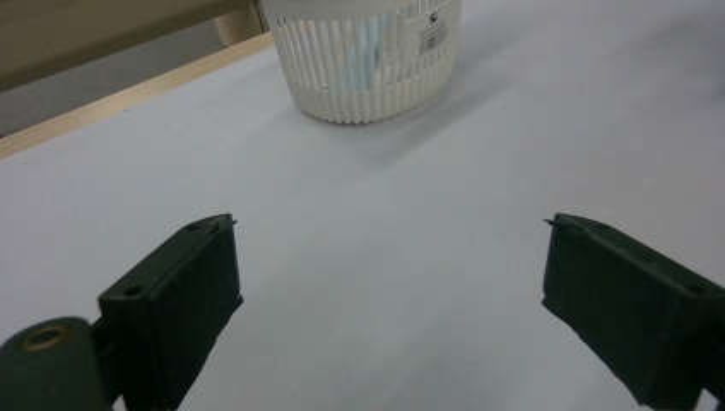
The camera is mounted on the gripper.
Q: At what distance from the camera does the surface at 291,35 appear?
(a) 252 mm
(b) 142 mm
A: a
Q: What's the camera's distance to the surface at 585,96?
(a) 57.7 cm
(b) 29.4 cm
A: b
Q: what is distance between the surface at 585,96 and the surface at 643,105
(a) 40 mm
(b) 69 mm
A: a
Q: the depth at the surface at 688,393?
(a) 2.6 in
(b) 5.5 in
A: a
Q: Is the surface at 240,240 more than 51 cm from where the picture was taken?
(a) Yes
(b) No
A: b
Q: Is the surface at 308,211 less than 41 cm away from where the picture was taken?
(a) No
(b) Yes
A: b
